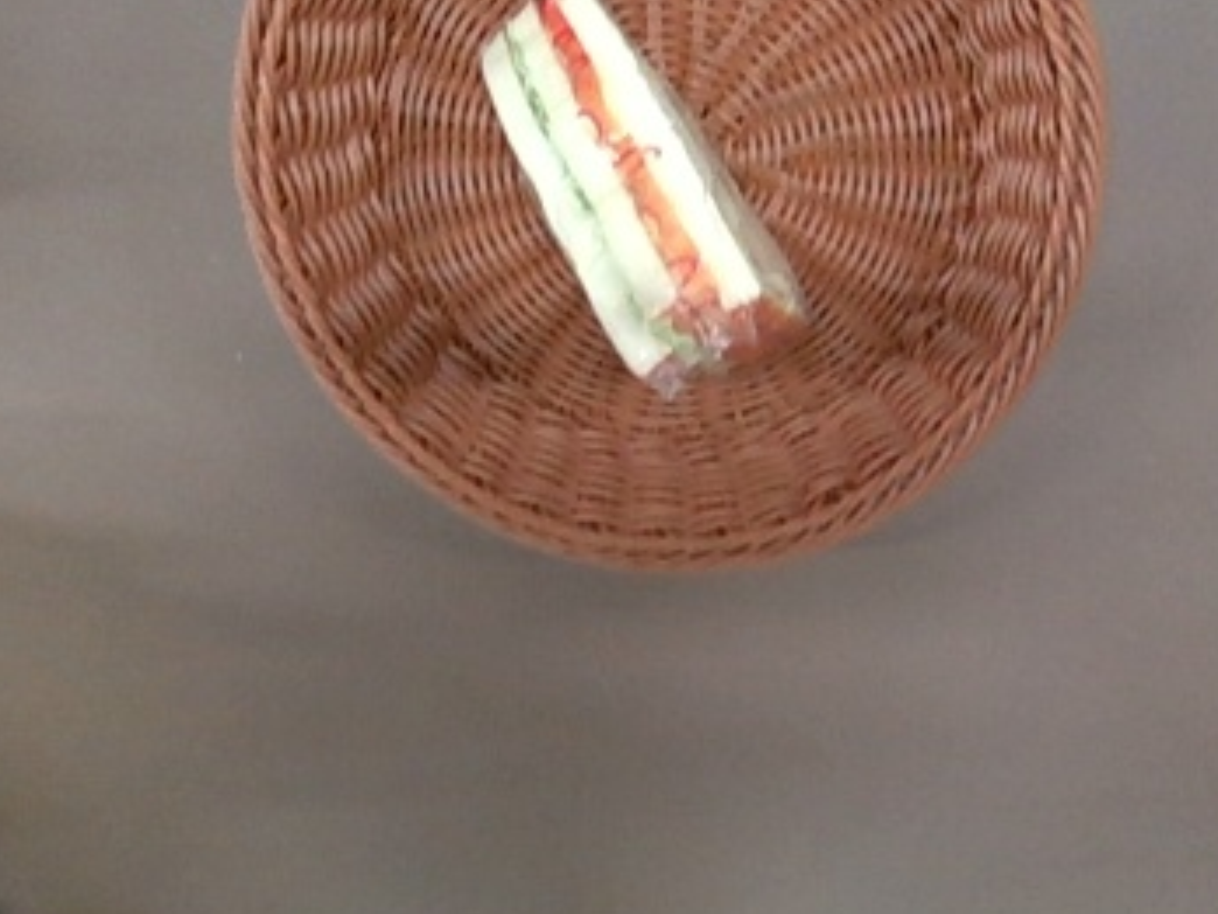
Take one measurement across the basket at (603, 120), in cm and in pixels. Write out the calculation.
Real size ≈ 28.8 cm
Endpoints: (236, 120), (1100, 120)
Size in pixels = 1100 - 236 = 864 px
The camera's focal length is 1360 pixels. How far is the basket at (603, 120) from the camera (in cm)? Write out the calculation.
Distance from the camera = focal length · real size / size in pixels = 1360 · 28.8 / 864 = 45.3 cm
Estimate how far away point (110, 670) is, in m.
0.584
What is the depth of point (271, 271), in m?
0.469
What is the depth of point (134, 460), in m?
0.549
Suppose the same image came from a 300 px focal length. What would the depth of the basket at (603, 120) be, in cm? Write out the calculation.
Distance from the camera = focal length · real size / size in pixels = 300 · 28.8 / 864 = 10.0 cm
